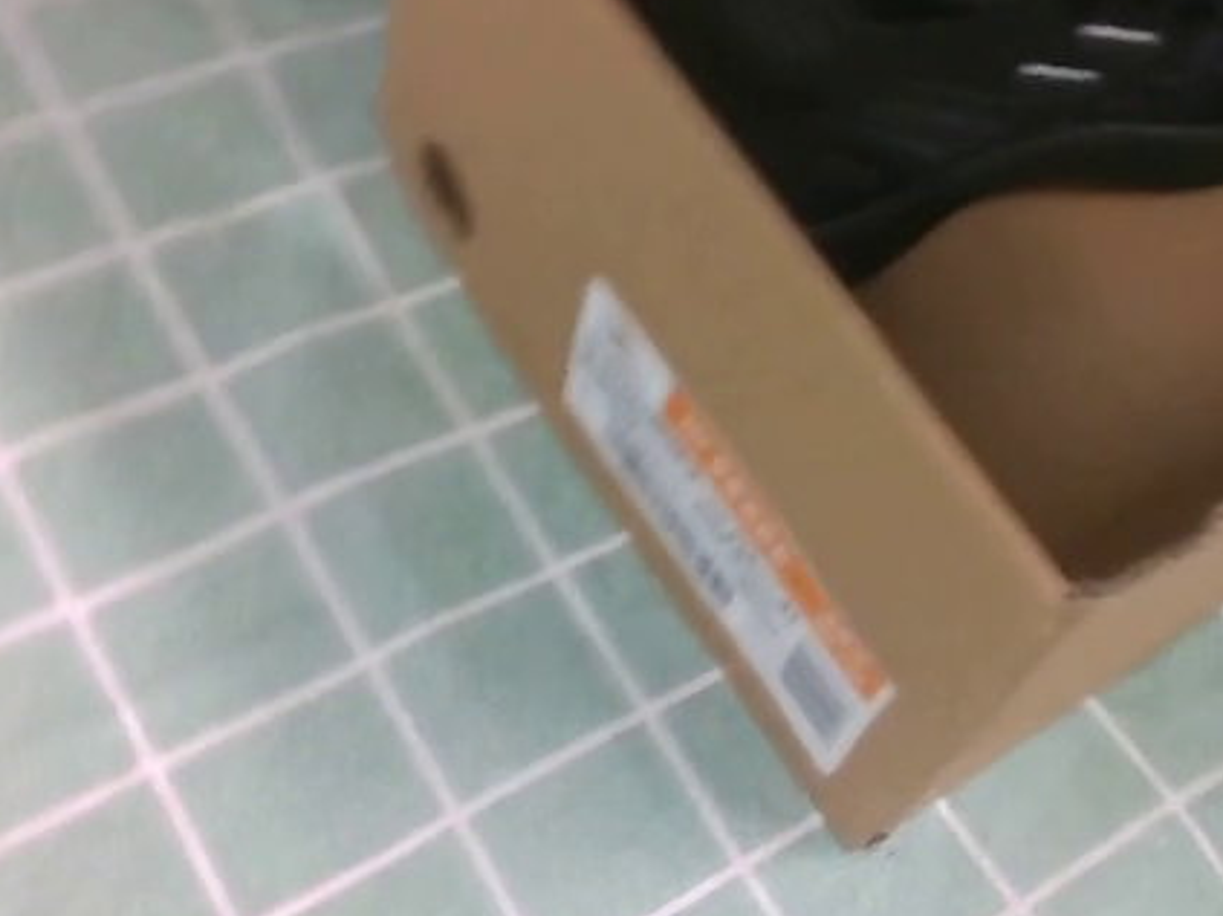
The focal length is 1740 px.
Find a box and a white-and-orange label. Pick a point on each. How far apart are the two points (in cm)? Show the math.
Box: at (704, 385), depth: about 33.0 cm
White-and-orange label: at (715, 527), depth: about 35.5 cm
Difference in the image plane: about 2.8 cm
Depth difference = 35.5 - 33.0 = 2.5 cm
Total distance = sqrt(difference in the image plane^2 + depth difference^2) = sqrt(2.8^2 + 2.5^2) = 3.8 cm
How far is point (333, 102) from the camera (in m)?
0.44
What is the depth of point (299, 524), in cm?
38.5
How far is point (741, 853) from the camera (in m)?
0.37
